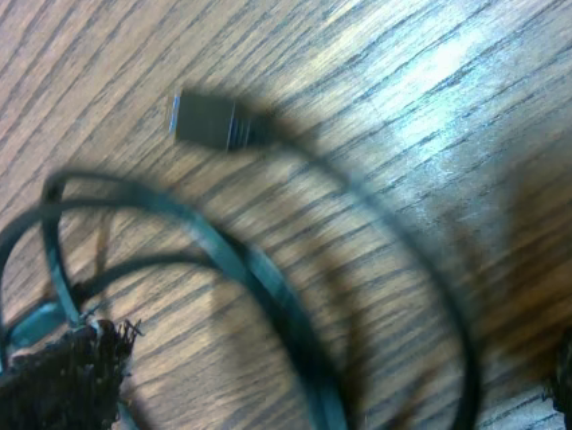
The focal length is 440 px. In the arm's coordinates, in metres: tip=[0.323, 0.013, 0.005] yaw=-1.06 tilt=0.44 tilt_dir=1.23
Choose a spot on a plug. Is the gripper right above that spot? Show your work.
Plug: at (212, 122)
Where the gripper would land: (370, 312)
Offset right in the image ≈ -0.048 m
Offset up in the image ≈ 0.050 m
Image right, in the arm's axes = (cos(yaw), sin(yaw)) = (cos(-1.06), sin(-1.06)) = (0.489, -0.872)
Image up, in the arm's axes = (-sin(yaw), cos(yaw)) = (0.872, 0.489)
Move = offset right × image right + offset up × image up = -0.048 × (0.489, -0.872) + 0.050 × (0.872, 0.489) = (0.020, 0.066) m
Goal = tip + move = (0.323, 0.013) + (0.020, 0.066) = (0.343, 0.079) m
Distance to move = √(0.020² + 0.066²) = 0.069 m
Lined up (within 0.02 m)? 0.069 ≥ 0.02, so no
